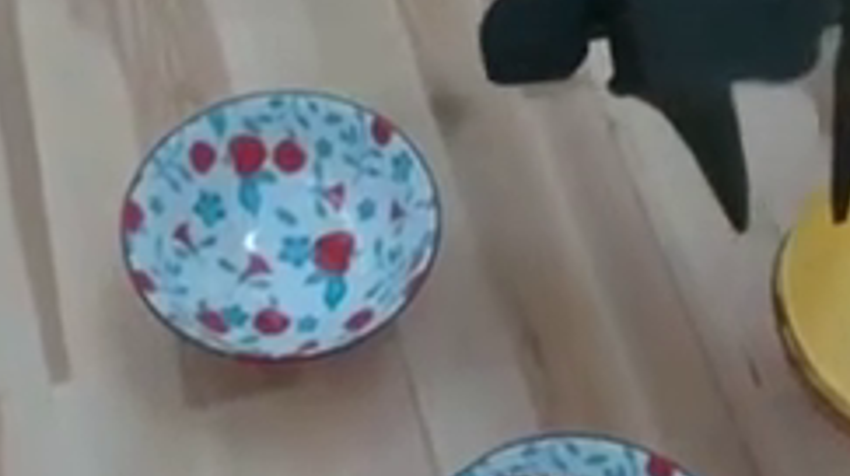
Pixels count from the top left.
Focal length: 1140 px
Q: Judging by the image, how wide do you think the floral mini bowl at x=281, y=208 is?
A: Roughly 12.1 cm.
